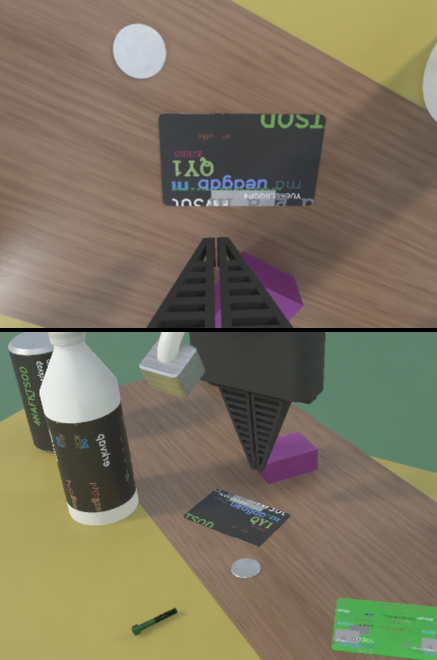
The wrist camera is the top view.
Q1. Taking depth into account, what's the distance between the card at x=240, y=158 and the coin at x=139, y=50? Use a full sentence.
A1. The card at x=240, y=158 and the coin at x=139, y=50 are 7.4 cm apart.

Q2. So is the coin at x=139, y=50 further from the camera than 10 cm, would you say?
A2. Yes.

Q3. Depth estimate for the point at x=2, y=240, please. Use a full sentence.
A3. The image puts the point at x=2, y=240 at a depth of 20.5 cm.

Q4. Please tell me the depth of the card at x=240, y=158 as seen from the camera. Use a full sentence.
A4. In this image, the depth of the card at x=240, y=158 is roughly 18.8 cm.

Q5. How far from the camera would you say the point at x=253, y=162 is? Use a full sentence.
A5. The camera sees the point at x=253, y=162 at a depth of 18.9 cm.

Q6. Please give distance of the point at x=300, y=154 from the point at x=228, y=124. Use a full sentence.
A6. A string stretched from the point at x=300, y=154 to the point at x=228, y=124 would measure 4.2 cm.

